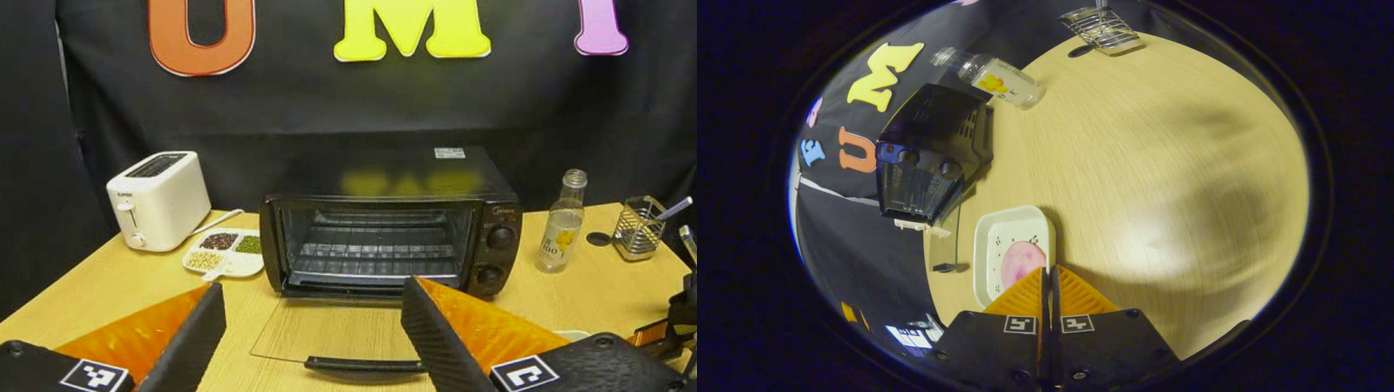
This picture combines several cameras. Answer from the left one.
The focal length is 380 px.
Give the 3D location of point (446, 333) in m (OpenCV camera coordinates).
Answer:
(0.032, 0.052, 0.112)

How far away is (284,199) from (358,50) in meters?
0.46

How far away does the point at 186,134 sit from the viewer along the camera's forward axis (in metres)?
0.79

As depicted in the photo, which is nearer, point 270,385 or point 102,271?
point 270,385

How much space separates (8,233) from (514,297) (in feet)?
3.22

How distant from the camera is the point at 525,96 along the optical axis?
2.413ft

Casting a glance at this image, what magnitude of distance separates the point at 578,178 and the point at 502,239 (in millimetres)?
175

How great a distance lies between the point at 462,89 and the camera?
74.5 cm

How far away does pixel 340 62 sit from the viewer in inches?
29.27

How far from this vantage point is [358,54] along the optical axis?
2.425ft

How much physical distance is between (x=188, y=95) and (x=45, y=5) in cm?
45.3

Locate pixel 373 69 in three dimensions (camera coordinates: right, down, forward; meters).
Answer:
(0.058, -0.299, 0.744)

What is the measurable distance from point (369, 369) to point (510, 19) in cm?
78.1

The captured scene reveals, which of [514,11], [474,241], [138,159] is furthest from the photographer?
[138,159]

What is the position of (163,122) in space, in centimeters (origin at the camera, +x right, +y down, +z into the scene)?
(-42.9, -18.1, 77.6)

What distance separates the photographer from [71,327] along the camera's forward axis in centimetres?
41.0

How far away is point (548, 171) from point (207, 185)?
2.655ft

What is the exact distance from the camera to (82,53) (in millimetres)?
661

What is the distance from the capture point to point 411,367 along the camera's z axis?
14.97 inches

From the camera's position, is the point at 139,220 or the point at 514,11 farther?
the point at 514,11

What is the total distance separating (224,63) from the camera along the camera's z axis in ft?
2.44

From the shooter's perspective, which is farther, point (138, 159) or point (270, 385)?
point (138, 159)

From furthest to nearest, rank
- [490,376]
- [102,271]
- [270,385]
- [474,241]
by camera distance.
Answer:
[102,271]
[474,241]
[270,385]
[490,376]
